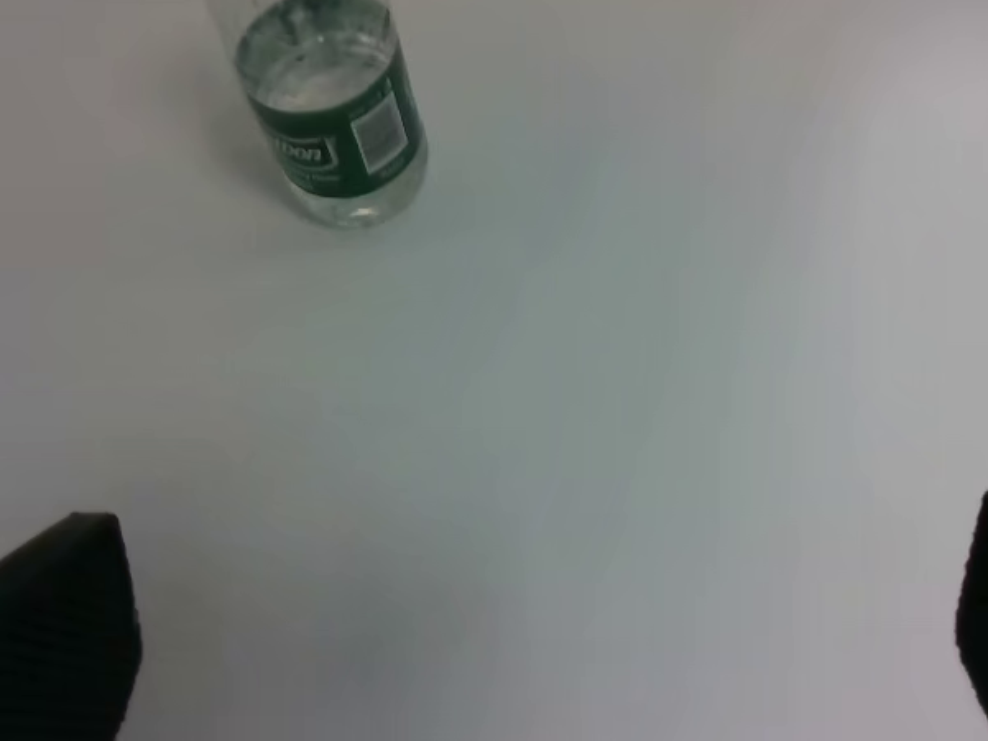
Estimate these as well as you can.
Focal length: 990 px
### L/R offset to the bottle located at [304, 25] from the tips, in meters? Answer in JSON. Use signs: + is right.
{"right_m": -0.079}

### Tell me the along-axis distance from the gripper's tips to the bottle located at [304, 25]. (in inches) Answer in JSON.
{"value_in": 10.3}

